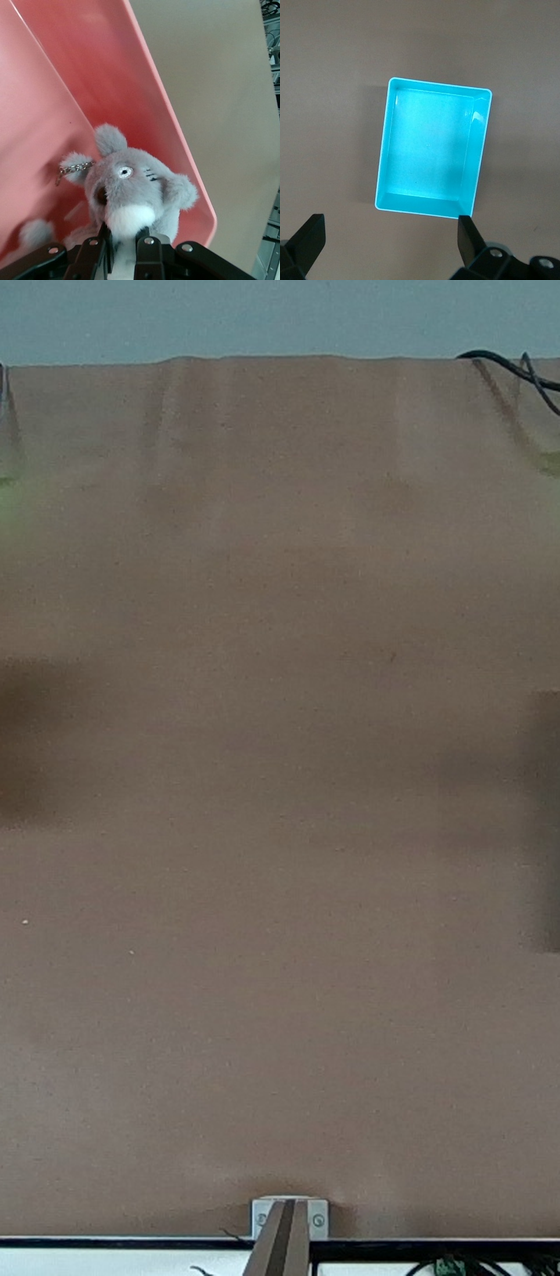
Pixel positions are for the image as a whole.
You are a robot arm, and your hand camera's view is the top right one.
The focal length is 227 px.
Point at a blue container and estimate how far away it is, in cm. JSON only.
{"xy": [433, 146], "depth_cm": 63.8}
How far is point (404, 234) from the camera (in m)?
0.67
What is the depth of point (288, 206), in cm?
66.0
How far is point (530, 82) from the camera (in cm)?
61.6
